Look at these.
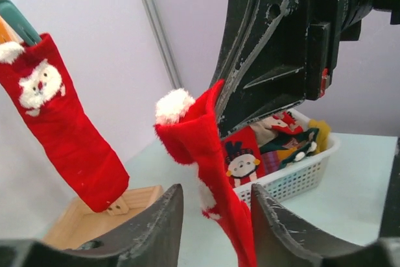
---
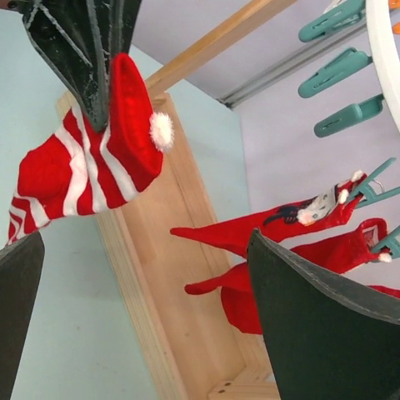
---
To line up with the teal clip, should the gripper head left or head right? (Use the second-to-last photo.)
left
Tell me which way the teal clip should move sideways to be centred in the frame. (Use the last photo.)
left
